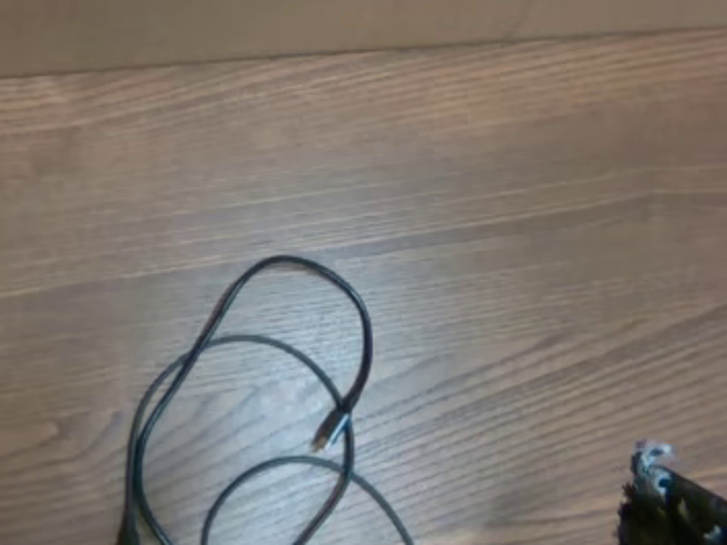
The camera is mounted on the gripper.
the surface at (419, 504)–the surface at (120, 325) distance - 239 mm
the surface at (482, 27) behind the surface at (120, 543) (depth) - 153 mm
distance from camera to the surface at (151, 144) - 487 mm
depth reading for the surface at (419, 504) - 468 mm
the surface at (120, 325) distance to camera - 447 mm
